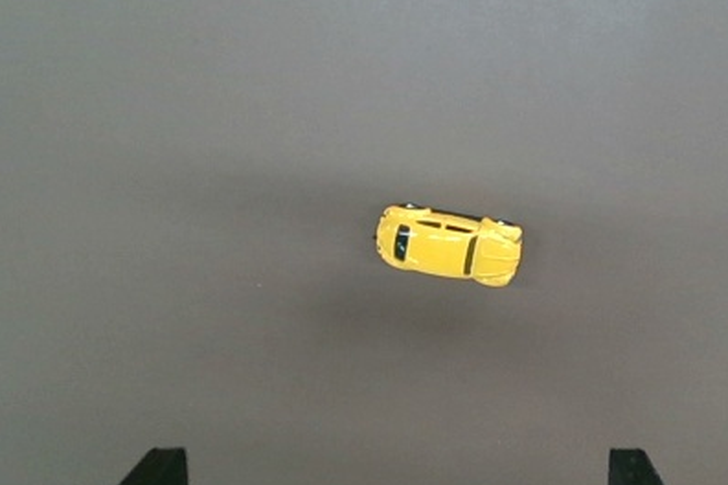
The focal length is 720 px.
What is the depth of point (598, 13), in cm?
50.6
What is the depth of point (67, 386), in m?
0.57
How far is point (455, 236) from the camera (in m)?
0.50
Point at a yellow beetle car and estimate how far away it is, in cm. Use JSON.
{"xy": [416, 239], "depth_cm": 50.2}
